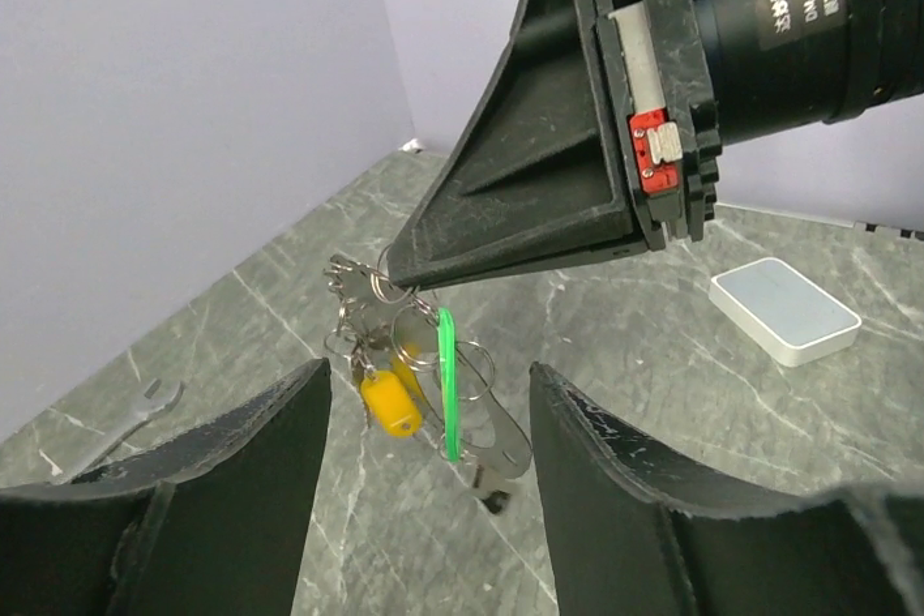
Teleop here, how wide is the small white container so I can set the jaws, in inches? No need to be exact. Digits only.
4
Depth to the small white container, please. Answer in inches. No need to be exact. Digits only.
18
